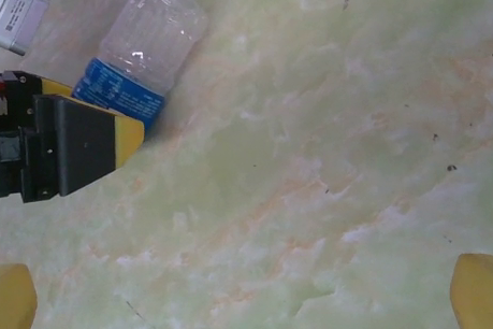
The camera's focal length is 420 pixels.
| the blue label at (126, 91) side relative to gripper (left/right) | Left. |
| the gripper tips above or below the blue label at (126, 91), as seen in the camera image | Below. |
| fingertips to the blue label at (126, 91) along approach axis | 0.22 m. |
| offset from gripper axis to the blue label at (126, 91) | Left: 0.08 m, down: 0.04 m. |
